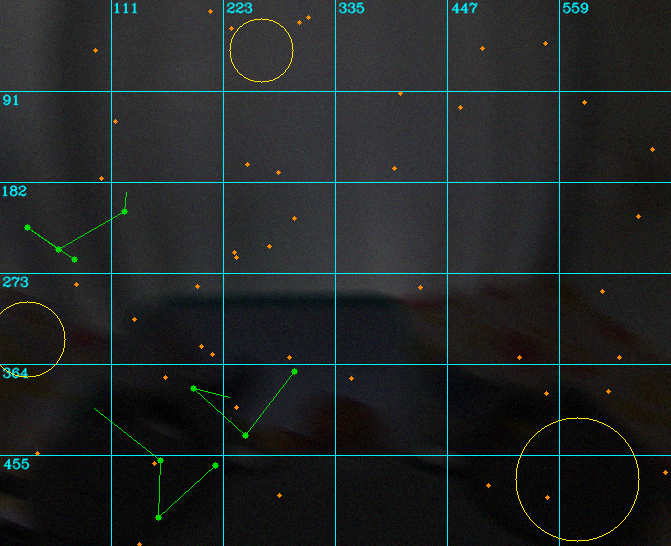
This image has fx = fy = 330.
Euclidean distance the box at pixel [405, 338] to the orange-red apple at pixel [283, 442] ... 13.5 centimeters.
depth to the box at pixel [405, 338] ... 28.1 centimeters.
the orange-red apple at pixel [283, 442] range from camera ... 22.9 centimeters.
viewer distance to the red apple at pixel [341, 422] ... 26.2 centimeters.
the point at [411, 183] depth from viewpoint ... 45.0 centimeters.
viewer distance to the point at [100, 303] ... 48.9 centimeters.
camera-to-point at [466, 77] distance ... 37.3 centimeters.
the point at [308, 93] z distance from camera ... 37.9 centimeters.
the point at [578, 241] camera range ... 49.1 centimeters.
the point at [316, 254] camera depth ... 49.0 centimeters.
